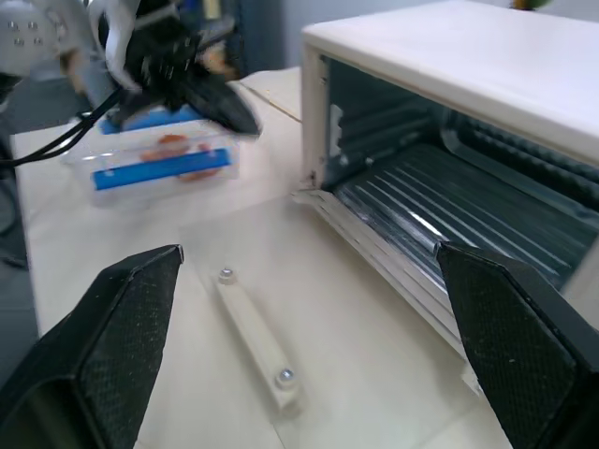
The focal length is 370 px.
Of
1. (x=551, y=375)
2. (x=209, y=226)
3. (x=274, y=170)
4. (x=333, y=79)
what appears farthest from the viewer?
(x=274, y=170)

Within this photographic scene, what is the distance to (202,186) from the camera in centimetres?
45.7

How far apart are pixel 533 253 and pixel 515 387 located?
0.281 m

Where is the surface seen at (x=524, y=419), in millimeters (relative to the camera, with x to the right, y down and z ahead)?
(41, 35, 65)

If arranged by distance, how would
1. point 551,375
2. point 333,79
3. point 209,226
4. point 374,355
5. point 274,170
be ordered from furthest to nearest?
point 274,170 → point 209,226 → point 333,79 → point 374,355 → point 551,375

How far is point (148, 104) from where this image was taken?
0.999 ft

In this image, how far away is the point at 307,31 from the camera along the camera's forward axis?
295 mm

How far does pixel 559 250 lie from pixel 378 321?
16.1cm

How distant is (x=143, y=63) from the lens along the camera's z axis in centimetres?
27.6

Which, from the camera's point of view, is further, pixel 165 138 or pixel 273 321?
pixel 165 138

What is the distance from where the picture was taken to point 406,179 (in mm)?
387

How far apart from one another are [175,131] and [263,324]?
350 millimetres

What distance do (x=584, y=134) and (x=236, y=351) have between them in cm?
24.8

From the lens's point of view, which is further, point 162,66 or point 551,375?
point 162,66

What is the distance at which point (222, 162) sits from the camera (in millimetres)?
433

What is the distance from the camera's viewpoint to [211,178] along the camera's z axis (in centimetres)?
46.9

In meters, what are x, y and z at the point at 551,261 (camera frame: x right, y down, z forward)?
(0.207, 0.031, 0.292)

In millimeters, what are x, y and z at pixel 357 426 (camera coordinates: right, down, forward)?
(41, 129, 233)

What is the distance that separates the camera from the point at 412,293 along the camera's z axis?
270mm

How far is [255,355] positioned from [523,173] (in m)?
0.323

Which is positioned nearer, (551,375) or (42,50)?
(551,375)

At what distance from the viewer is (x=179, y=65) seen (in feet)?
0.923

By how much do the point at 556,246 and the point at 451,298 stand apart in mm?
276
